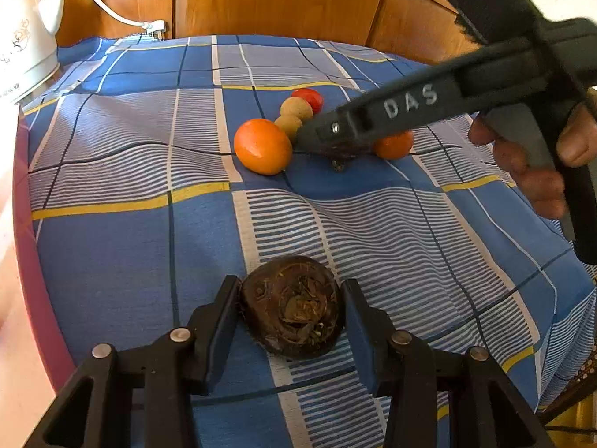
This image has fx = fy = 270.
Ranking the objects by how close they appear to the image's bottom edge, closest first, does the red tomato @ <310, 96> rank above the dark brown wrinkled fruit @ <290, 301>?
no
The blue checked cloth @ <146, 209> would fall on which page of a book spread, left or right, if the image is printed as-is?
left
